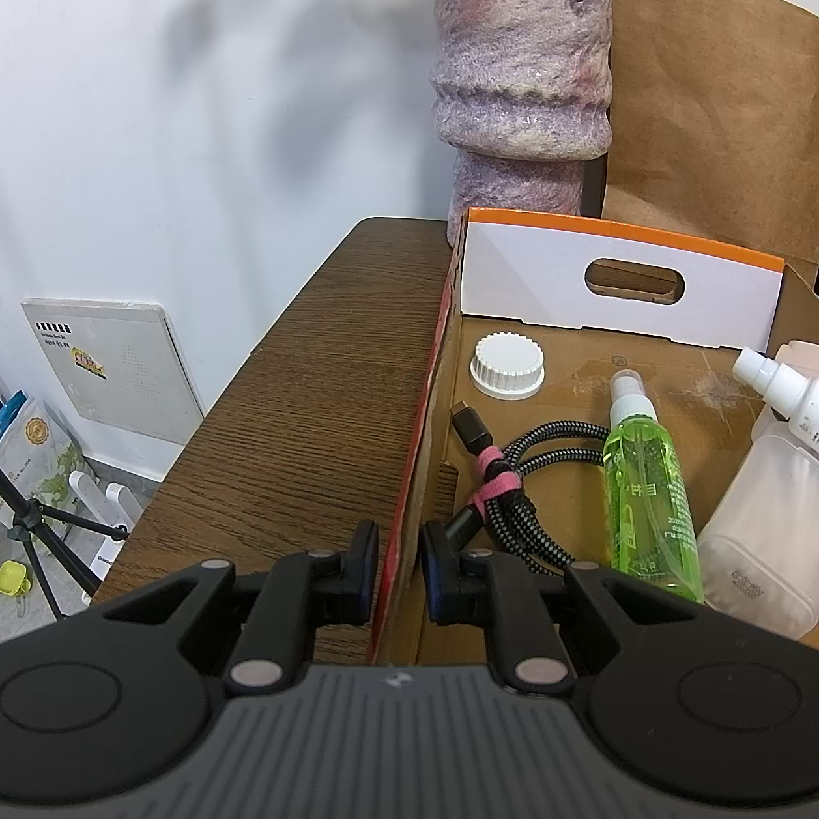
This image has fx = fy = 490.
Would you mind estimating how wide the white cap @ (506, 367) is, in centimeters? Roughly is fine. 4
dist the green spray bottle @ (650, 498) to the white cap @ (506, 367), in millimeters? 105
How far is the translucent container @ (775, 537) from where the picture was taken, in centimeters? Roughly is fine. 13
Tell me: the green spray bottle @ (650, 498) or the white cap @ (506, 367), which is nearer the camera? green spray bottle
